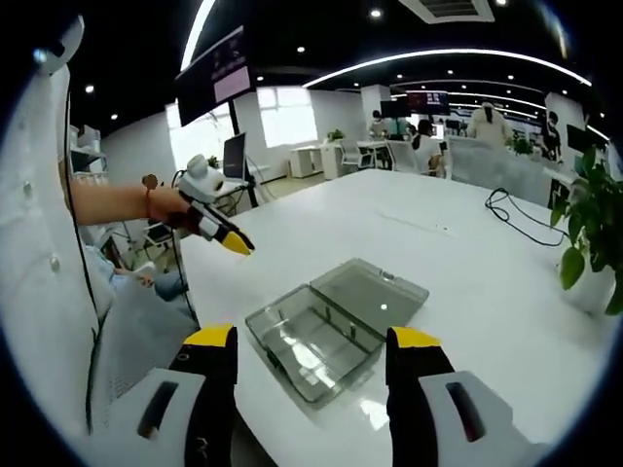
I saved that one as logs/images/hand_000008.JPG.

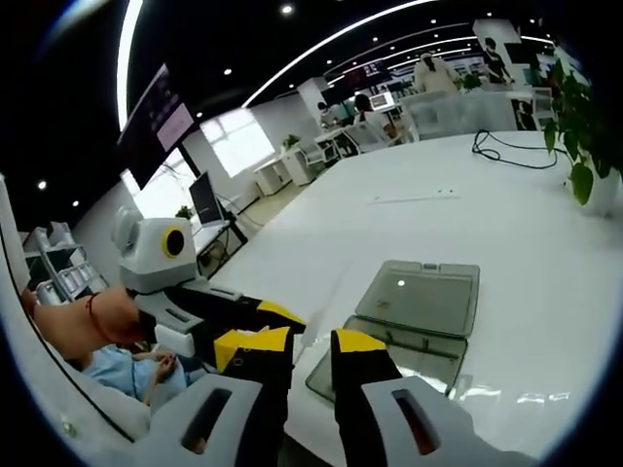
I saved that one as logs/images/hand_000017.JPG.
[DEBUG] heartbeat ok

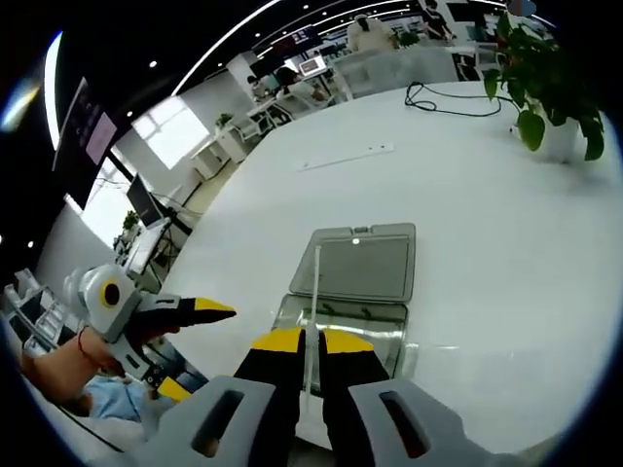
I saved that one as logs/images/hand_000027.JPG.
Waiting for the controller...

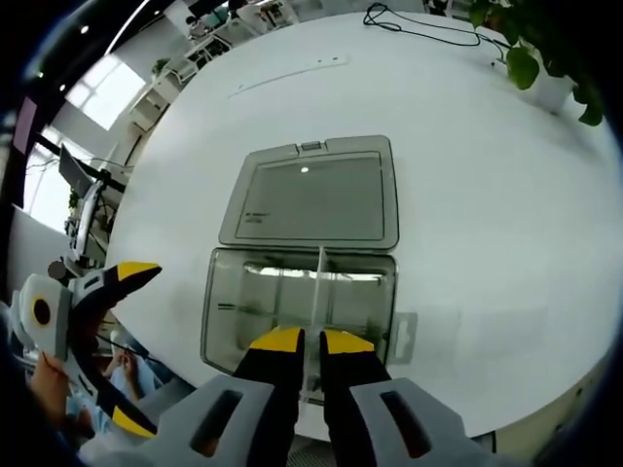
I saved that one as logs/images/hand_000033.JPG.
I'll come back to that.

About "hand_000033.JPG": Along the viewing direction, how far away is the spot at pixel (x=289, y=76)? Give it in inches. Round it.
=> ~12 in.
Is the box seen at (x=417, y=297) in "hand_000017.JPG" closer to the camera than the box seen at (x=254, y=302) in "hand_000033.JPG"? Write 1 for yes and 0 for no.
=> 0
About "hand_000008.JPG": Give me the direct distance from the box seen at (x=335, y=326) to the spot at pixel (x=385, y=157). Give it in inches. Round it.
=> ~158 in.
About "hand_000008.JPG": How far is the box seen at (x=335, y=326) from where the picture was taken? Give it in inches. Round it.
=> ~11 in.
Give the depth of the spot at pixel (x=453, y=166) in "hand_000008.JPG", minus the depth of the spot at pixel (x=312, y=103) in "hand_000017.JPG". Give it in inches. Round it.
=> -139 in.
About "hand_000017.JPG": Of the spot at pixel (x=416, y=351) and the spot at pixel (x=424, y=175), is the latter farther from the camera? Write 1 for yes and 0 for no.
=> 1
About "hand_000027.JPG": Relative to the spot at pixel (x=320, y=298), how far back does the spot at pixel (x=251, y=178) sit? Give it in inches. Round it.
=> ~19 in.
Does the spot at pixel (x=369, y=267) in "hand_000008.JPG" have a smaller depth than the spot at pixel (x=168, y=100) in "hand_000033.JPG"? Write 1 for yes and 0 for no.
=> 1
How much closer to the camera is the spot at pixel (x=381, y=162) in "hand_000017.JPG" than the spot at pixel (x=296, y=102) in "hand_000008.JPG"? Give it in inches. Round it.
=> 151 in.
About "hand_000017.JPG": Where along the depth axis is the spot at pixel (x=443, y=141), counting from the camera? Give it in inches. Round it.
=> ~29 in.
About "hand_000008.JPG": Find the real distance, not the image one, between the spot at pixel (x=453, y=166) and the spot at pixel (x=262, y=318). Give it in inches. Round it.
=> ~73 in.
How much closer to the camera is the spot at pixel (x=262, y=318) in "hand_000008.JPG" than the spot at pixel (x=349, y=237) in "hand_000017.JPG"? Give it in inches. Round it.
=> 8 in.
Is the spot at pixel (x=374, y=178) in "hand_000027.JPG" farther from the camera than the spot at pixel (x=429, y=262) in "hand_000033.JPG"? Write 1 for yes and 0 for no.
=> 1
